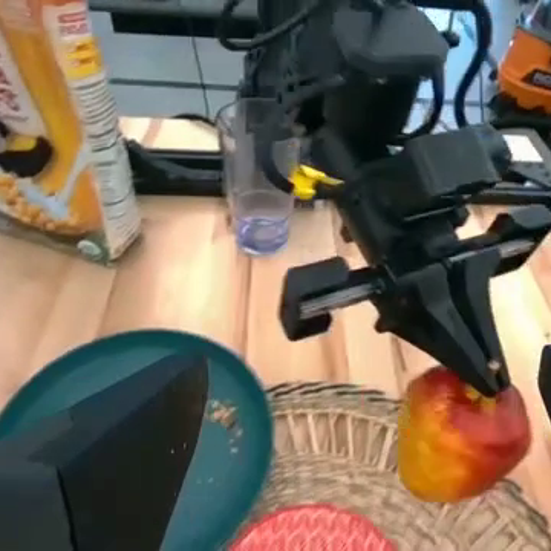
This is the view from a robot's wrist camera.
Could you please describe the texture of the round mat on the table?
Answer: Woven, like wicker or straw
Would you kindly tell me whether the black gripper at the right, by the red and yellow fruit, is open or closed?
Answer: Closed, or nearly so
So how far away from us is the fruit at (461, 433) in this picture? Give it in mm.
Answer: 264 millimeters.
sideways + vertical offset from gripper axis to the fruit at (461, 433)
Give it in mm.
Answer: Right: 57 millimeters / down: 115 millimeters.
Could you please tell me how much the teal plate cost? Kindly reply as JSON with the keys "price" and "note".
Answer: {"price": null, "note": "The photo doesn't show what the plate cost, so I can't tell."}
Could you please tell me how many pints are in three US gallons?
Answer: There are 24 US pints in three US gallons.
